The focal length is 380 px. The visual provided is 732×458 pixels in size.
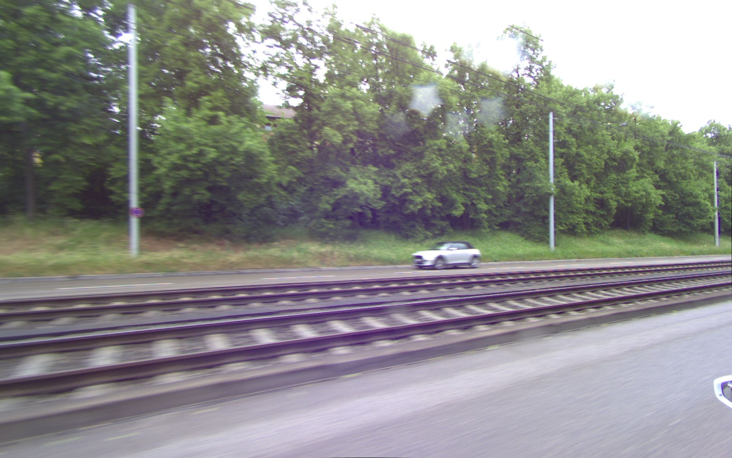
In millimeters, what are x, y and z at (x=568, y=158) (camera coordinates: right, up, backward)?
(19981, 6983, -37596)

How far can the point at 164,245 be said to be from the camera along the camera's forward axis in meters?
17.6

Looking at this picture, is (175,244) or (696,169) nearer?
(175,244)

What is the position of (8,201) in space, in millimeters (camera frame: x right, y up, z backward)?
(-25550, 2069, -26663)

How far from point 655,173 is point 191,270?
183ft

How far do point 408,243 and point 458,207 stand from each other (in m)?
5.32

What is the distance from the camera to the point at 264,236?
800 inches

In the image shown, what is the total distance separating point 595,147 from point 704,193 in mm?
26775

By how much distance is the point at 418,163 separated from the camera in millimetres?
25206

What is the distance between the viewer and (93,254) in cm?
1479

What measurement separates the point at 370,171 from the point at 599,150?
27040mm

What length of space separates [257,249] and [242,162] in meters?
4.25

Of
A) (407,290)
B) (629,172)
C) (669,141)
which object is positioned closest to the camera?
(407,290)

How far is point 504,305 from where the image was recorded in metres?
8.11

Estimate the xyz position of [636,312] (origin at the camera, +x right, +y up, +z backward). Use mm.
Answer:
(5278, -1523, -7405)

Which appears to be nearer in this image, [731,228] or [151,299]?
[151,299]

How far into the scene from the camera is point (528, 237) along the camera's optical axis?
31565 millimetres

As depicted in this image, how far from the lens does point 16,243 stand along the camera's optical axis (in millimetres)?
15288

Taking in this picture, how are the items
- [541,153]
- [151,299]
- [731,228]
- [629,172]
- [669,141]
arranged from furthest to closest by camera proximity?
[731,228]
[669,141]
[629,172]
[541,153]
[151,299]

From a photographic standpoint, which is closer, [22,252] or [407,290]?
[407,290]

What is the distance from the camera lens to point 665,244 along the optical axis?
135 ft

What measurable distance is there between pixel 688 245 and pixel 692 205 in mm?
6785

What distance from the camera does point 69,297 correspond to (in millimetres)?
7938
